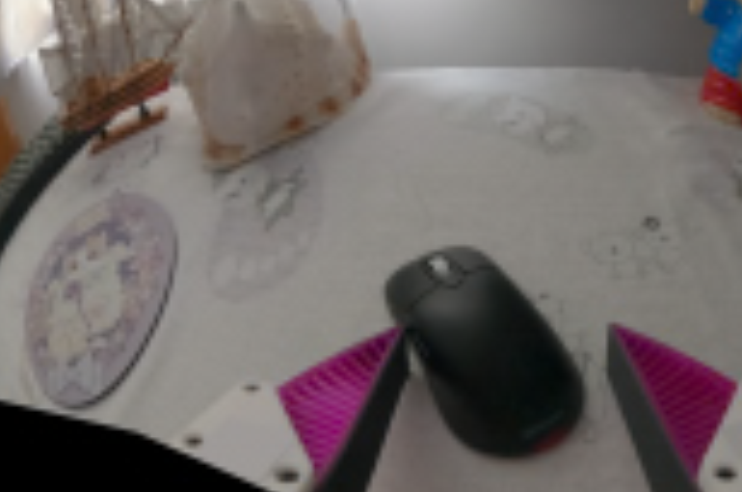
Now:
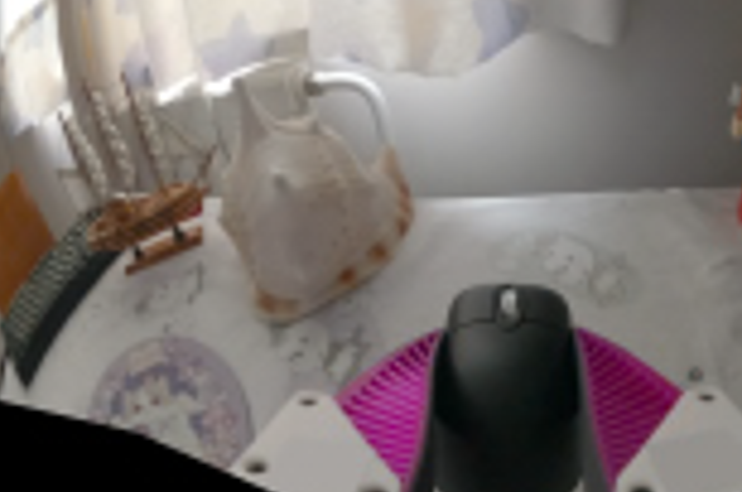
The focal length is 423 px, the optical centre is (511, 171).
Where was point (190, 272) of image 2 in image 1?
[148, 142]
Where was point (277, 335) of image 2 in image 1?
[218, 180]
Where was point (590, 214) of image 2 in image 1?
[545, 83]
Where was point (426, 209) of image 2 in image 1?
[383, 78]
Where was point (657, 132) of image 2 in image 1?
[624, 41]
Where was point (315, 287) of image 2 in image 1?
[261, 128]
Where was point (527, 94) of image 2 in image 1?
out of view
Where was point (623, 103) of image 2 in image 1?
[590, 8]
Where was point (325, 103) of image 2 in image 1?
[297, 1]
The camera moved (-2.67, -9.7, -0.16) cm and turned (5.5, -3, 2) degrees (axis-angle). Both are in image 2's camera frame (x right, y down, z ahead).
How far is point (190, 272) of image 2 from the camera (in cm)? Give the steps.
In image 1: (148, 142)
Lens distortion: too large to triangulate
Estimated depth ≈ 35.5 cm
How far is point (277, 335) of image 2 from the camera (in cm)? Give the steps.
In image 1: (218, 180)
Lens distortion: too large to triangulate
Estimated depth ≈ 30.5 cm
